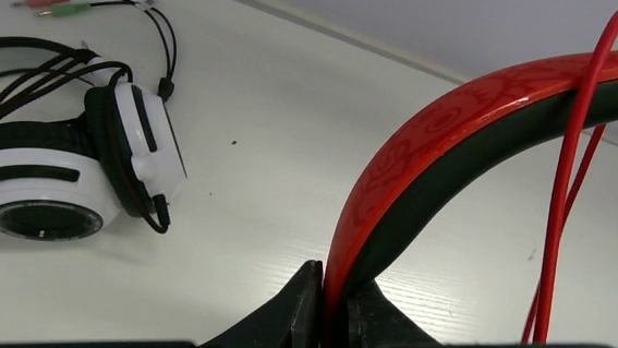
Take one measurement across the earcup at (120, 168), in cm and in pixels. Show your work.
Real size: about 9.4 cm
Endpoints: (92, 89), (138, 216)
Size in the image = sqrt((138 - 92)^2 + (216 - 89)^2) = 135 px
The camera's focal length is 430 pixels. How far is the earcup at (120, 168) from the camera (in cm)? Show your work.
Depth = focal length * real size / size in the image = 430 * 9.4 / 135 = 29.9 cm
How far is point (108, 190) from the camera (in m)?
0.297
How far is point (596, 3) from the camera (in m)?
0.405
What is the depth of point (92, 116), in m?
0.284
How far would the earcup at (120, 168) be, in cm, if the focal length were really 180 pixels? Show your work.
Depth = focal length * real size / size in the image = 180 * 9.4 / 135 = 12.5 cm
